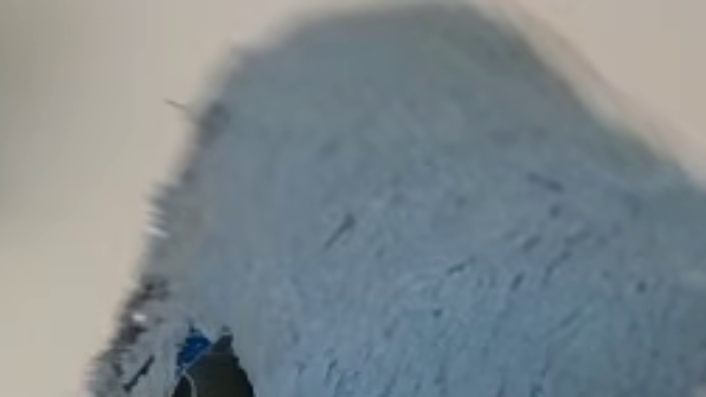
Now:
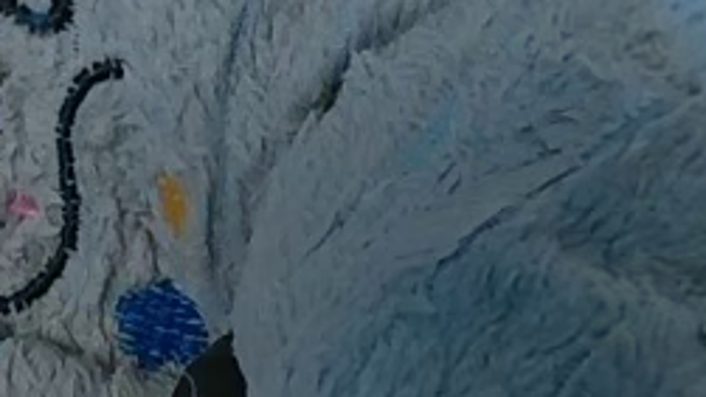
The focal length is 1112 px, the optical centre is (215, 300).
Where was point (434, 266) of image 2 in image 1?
moved
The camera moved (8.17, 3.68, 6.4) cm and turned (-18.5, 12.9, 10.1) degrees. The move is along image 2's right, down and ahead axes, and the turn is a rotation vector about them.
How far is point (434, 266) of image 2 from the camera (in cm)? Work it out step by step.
In image 1: it moved, so can't triangulate
Estimated depth ≈ 11.3 cm
